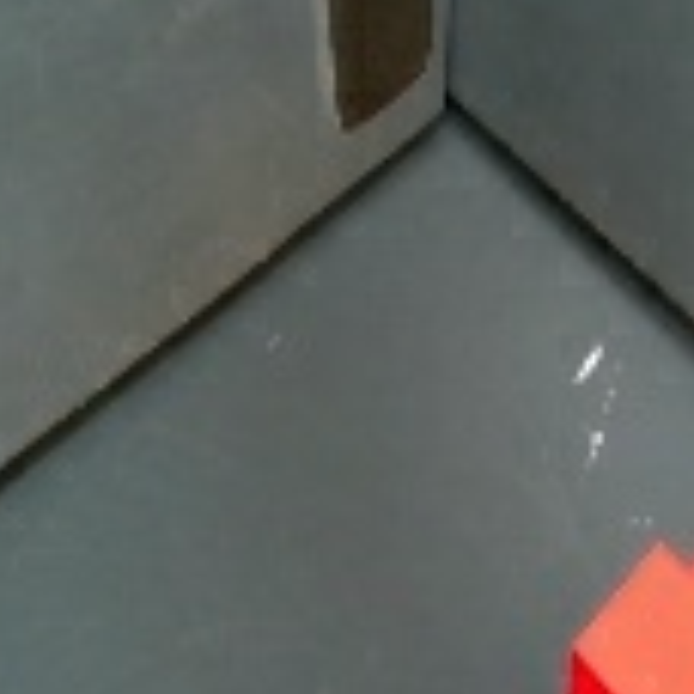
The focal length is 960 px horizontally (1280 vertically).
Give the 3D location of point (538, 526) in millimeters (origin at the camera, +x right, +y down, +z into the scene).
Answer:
(69, 48, 336)

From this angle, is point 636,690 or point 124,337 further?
point 124,337

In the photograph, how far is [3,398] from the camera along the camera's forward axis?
0.36m

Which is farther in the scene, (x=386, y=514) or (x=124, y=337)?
(x=124, y=337)

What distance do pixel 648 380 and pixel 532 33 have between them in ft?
0.43

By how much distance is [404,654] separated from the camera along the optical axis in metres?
0.32

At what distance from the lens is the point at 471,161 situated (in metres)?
0.44

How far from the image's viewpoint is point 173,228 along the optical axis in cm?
39.0

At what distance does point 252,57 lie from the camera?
40.2 cm

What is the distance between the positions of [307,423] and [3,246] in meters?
0.12

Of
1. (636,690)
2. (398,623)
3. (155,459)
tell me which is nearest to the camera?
(636,690)

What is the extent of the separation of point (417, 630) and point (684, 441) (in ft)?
0.38

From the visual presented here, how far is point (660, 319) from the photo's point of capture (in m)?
0.38

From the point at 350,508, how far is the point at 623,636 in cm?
15.8

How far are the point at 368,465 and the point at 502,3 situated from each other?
17.8 centimetres

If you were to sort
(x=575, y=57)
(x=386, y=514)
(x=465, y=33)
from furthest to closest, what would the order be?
(x=465, y=33), (x=575, y=57), (x=386, y=514)

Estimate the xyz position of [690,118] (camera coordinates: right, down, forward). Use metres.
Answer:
(0.138, -0.069, 0.372)

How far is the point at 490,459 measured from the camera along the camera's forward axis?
0.35 metres

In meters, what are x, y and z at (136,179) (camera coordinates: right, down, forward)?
(-0.078, -0.047, 0.383)

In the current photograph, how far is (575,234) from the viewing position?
40.7cm

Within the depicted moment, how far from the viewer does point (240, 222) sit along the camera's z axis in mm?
402

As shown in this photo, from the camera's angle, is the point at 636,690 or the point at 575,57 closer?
the point at 636,690

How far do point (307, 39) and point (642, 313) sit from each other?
0.16m
